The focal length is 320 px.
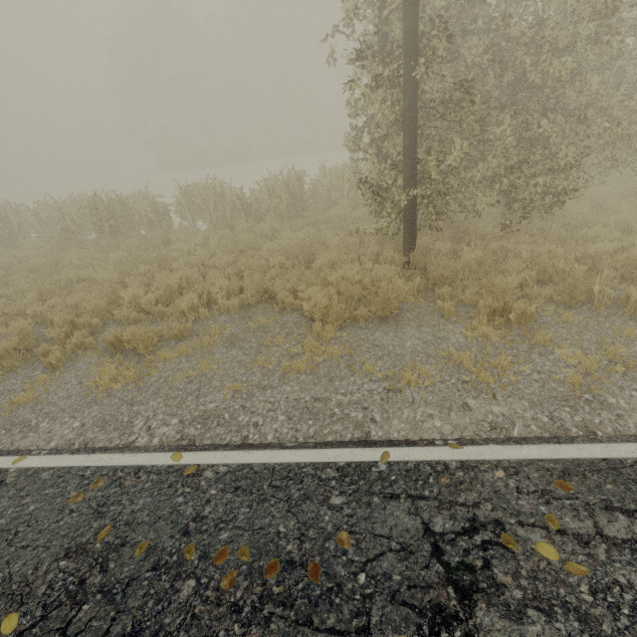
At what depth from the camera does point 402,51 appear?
5477mm

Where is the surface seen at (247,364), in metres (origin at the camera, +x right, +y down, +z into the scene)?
(-1.16, 0.76, 5.20)

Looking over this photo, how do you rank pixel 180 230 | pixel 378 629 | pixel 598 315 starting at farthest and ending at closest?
pixel 180 230 > pixel 598 315 > pixel 378 629

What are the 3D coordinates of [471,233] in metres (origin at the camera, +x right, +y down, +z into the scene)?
(3.80, -2.12, 7.92)

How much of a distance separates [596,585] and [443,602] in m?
1.08

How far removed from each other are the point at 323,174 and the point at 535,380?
11323 millimetres

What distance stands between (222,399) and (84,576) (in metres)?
2.24

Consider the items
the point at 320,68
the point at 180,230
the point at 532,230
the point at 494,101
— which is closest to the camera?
the point at 494,101

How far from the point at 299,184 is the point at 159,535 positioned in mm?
11252

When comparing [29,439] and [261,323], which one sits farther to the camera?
[261,323]

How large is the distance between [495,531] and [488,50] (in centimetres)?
880

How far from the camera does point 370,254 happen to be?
8.79 meters

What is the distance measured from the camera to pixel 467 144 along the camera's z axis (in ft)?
20.6

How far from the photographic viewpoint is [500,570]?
2.40m

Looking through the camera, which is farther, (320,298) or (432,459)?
(320,298)

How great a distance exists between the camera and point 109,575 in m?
2.71

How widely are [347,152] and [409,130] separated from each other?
1081 inches

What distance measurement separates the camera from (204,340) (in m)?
5.71

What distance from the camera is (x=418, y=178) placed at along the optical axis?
6.95 m

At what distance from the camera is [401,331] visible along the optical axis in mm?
5391

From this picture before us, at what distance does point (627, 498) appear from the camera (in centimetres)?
271

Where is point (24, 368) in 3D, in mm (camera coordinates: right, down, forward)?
(-5523, 944, 5980)

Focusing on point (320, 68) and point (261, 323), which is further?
point (320, 68)
